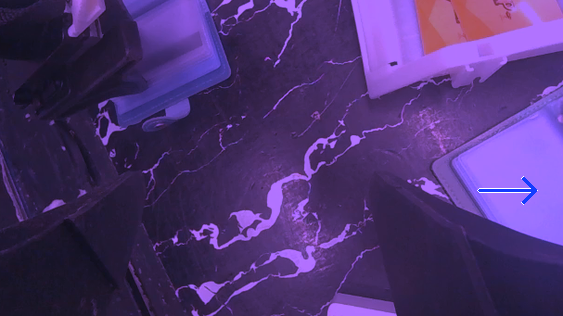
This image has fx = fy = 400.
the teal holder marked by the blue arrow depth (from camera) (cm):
23.6
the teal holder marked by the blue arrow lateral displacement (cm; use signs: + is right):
+16.5
